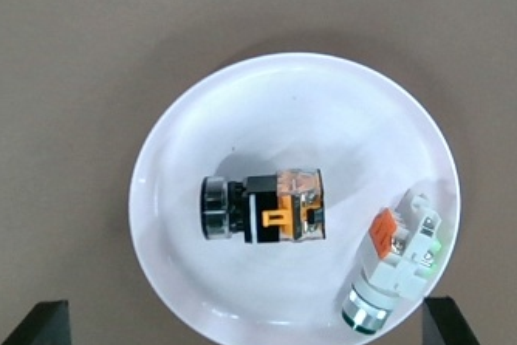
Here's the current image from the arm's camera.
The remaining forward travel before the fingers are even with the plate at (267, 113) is 7.0 inches.
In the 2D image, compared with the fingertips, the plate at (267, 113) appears higher.
